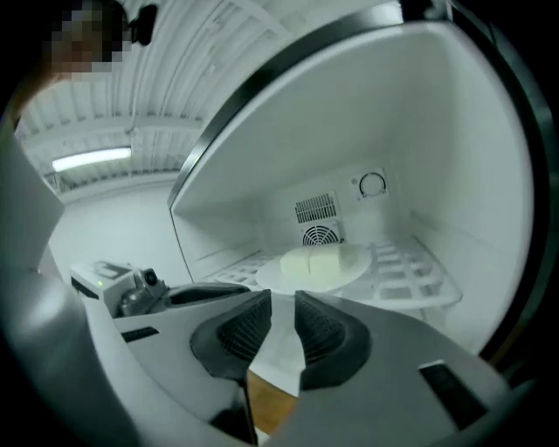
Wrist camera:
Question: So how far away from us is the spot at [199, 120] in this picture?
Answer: 182.8 centimeters

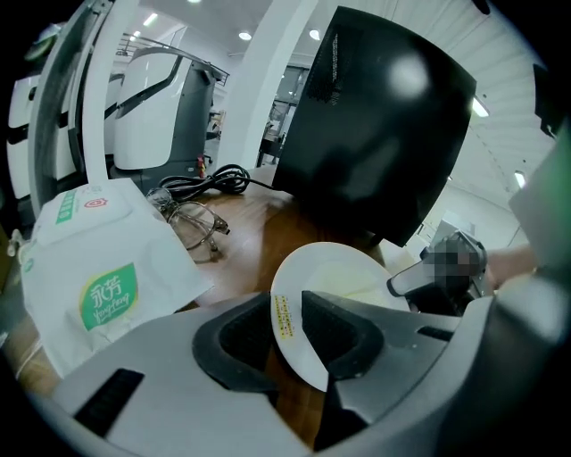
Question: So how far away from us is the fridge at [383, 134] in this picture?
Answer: 20.5 centimeters

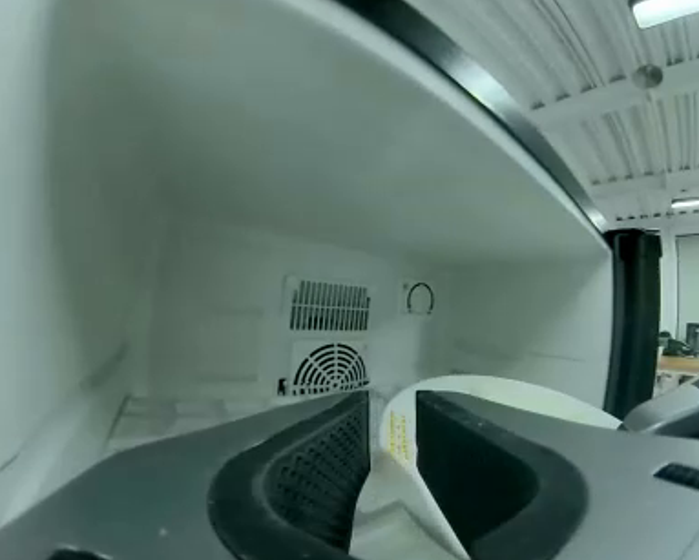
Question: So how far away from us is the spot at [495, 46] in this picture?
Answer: 168.5 centimeters

